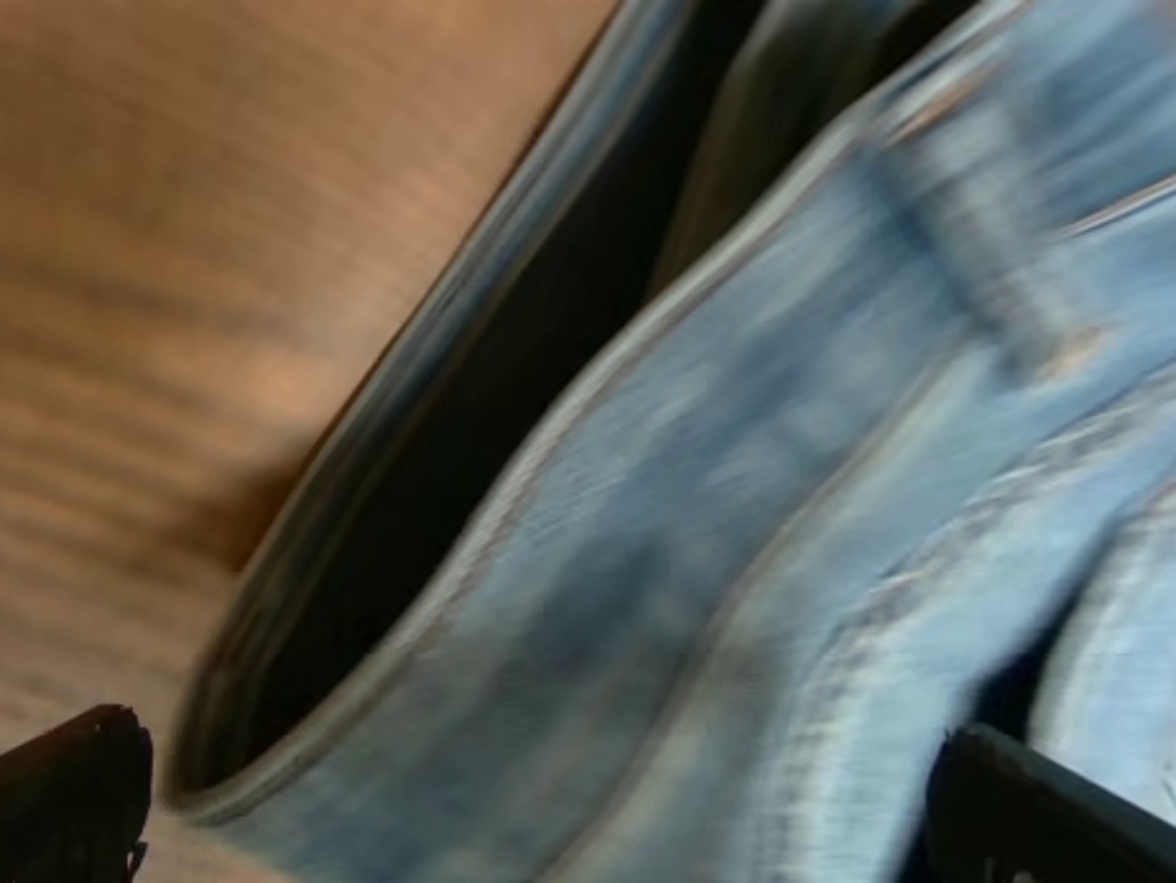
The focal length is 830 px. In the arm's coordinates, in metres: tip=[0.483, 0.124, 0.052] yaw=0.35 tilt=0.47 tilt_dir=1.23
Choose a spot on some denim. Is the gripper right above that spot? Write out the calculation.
Denim: pixel (840, 450)
Spot straight below the gripper: (531, 746)
Offset right in the picture ≈ 0.045 m
Offset up in the picture ≈ 0.034 m
Picture right, in the arm's axes = (cos(yaw), sin(yaw)) = (cos(0.35), sin(0.35)) = (0.939, 0.343)
Picture up, in the arm's axes = (-sin(yaw), cos(yaw)) = (-0.343, 0.939)
Move = offset right · picture right + offset up · picture up = 0.045 · (0.939, 0.343) + 0.034 · (-0.343, 0.939) = (0.031, 0.047) m
Goal = tip + move = (0.483, 0.124) + (0.031, 0.047) = (0.514, 0.171) m
Distance to move = √(0.031² + 0.047²) = 0.056 m
Lined up (within 0.02 m)? 0.056 ≥ 0.02, so no
